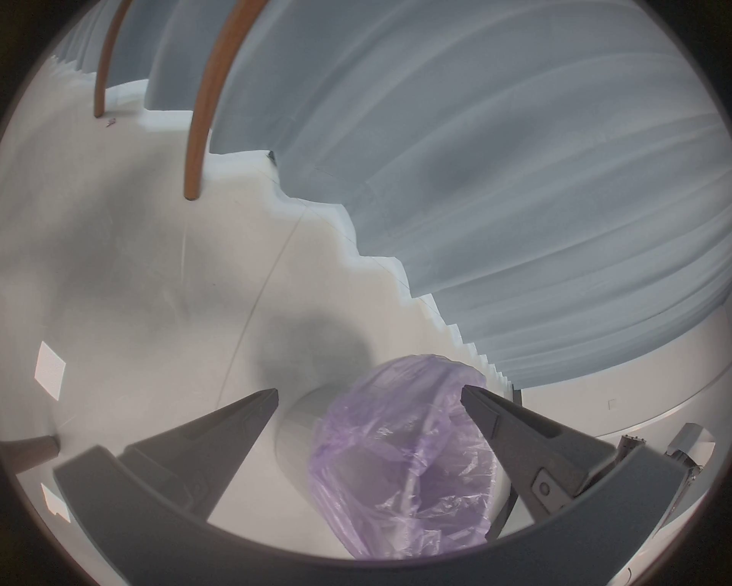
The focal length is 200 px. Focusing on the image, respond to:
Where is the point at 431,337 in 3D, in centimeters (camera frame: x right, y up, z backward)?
(22.3, -14.5, -64.1)

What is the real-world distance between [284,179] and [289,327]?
26.7 cm

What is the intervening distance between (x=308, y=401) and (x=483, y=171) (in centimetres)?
46.5

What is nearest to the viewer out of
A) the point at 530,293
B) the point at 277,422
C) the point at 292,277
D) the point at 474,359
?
the point at 277,422

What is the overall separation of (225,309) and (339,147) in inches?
11.52

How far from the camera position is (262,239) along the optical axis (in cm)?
31.7

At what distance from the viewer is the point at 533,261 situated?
0.450 meters

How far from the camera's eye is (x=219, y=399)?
8.03 inches

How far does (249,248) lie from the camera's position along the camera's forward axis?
29.7 centimetres

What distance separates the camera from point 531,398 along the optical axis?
141.8 cm

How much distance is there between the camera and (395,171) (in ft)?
1.155

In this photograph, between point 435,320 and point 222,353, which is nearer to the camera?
point 222,353

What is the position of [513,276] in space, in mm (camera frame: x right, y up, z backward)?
(434, 51, -496)

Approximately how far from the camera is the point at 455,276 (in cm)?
47.8

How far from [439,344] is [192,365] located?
686 millimetres

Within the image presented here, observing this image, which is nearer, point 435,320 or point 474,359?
point 435,320

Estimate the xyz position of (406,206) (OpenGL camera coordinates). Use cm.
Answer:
(7.9, 16.7, -35.5)

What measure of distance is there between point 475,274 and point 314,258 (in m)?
0.376

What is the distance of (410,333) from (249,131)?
602 millimetres

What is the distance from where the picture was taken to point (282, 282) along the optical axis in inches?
12.85

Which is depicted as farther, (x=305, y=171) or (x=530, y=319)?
(x=530, y=319)

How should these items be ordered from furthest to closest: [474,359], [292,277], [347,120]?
[474,359], [292,277], [347,120]

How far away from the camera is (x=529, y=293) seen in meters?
0.482
